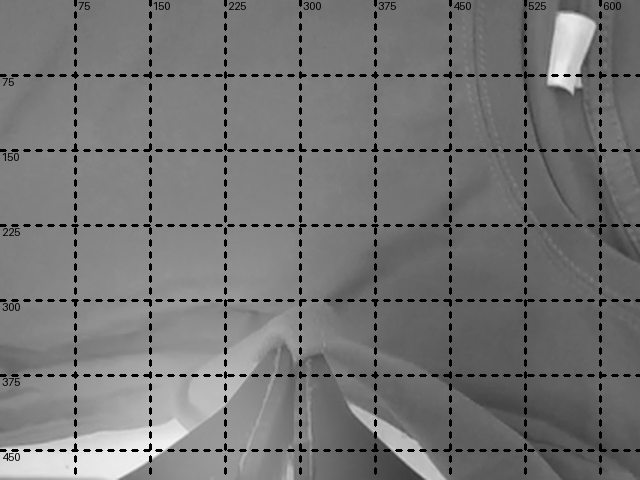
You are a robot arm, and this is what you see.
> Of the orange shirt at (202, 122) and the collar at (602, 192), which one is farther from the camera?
the orange shirt
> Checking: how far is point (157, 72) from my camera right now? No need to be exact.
33 cm
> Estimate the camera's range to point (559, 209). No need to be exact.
26 cm
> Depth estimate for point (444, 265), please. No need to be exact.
29 cm
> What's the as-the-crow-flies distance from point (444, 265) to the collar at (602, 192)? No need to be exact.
7 cm
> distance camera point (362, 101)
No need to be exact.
29 cm
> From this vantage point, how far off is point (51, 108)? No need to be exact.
36 cm
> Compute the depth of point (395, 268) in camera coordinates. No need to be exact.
30 cm
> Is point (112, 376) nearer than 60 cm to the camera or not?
yes
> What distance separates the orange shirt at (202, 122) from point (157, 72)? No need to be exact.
3 cm
